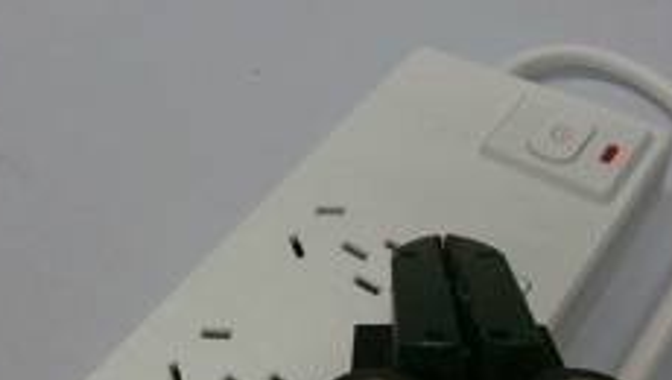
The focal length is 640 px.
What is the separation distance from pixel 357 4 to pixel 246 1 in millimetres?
52

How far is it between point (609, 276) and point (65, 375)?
6.11 inches

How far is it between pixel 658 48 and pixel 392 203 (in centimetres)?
12.4

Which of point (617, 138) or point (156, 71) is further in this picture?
point (156, 71)

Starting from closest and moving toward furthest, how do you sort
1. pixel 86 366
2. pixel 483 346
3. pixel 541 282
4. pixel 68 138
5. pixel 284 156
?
pixel 483 346 → pixel 541 282 → pixel 86 366 → pixel 284 156 → pixel 68 138

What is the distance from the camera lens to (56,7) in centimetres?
32.3

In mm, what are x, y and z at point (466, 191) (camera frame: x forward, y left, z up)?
(165, -34, -1)

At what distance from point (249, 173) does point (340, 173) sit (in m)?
0.053

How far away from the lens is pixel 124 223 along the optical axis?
0.219 metres

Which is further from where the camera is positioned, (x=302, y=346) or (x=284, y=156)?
(x=284, y=156)

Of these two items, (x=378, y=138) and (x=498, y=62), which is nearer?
(x=378, y=138)

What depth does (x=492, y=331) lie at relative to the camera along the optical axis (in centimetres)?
7.8

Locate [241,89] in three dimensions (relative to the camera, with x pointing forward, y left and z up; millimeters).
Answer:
(253, 36, 38)

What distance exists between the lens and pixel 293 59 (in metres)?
0.258

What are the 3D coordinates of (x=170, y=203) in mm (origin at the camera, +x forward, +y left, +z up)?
(221, 56, -5)

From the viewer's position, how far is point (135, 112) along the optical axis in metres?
0.257

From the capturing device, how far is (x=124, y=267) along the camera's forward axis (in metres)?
0.206

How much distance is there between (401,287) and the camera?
0.302 feet

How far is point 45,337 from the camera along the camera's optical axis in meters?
0.195

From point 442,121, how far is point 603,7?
10.3 cm

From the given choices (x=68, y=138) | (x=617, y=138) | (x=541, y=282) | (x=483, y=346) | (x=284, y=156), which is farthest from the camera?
(x=68, y=138)

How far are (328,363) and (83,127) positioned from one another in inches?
6.47

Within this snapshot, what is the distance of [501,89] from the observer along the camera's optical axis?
18.8cm
